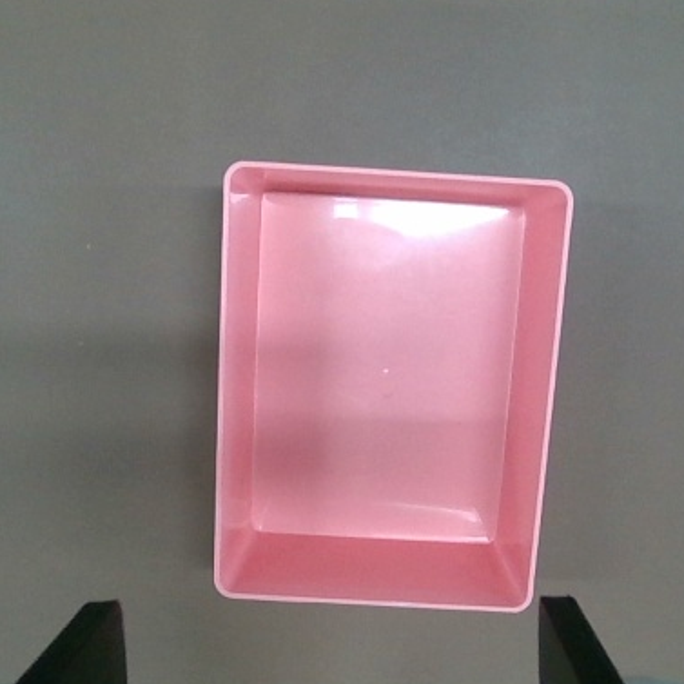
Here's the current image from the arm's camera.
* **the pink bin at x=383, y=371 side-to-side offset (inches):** 0.8 right
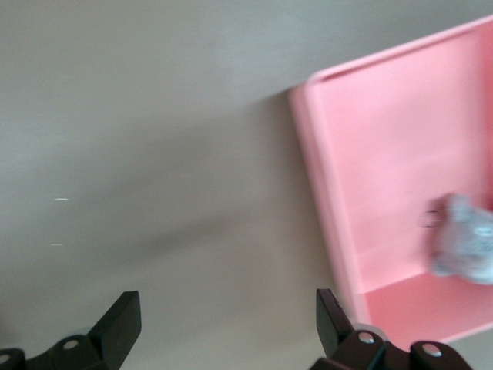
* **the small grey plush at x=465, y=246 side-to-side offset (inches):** 10.4 right
